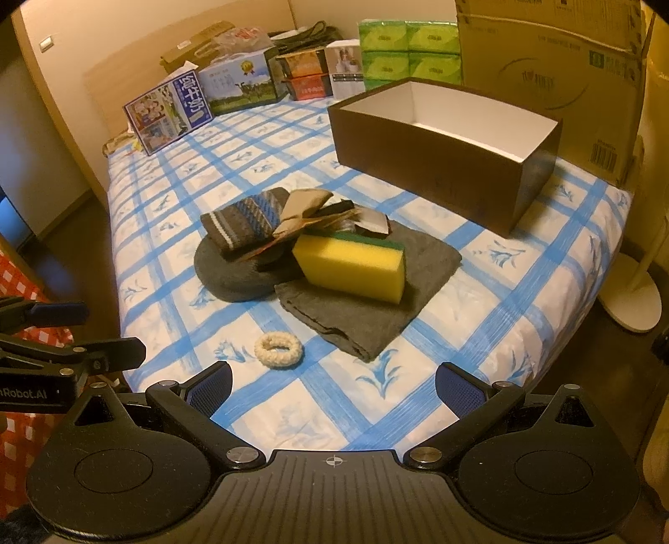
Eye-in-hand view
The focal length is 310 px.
[request] In a selfie-style mirrored version of this photo, is the brown box at x=479, y=155 on the left side?
a) yes
b) no
[reply] a) yes
[request] Imagine wiping the image blank with a sideways stroke beginning at the right border. Does the brown box at x=479, y=155 vanish ahead of the centre point?
a) no
b) yes
[reply] b) yes
